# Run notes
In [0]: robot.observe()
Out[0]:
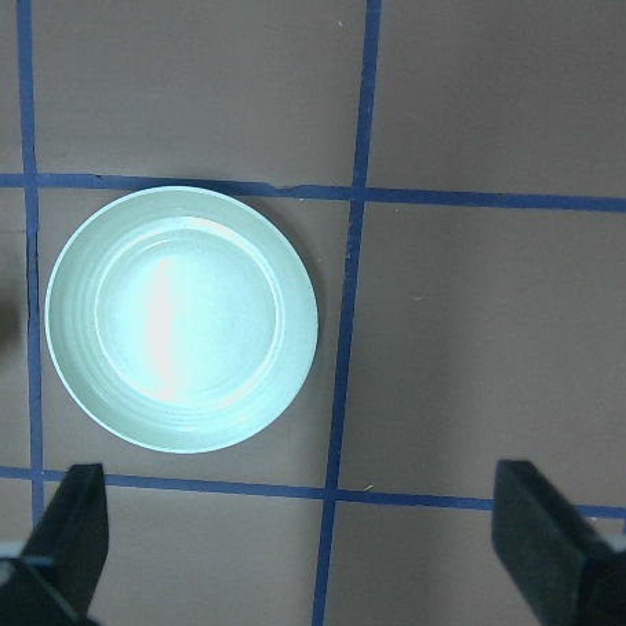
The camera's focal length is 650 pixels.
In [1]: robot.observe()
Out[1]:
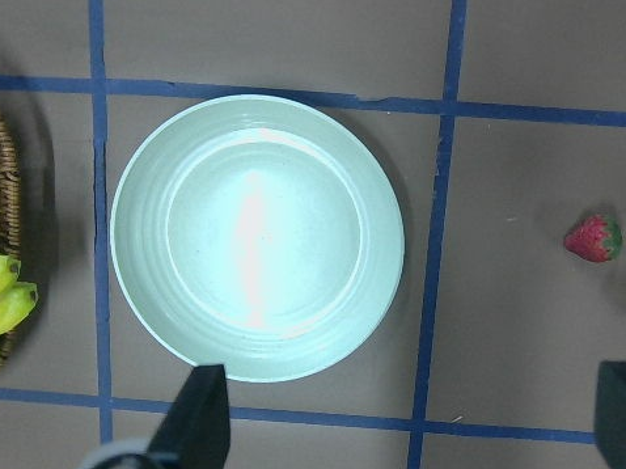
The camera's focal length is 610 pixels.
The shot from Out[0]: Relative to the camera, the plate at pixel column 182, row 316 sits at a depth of 48.4 centimetres.
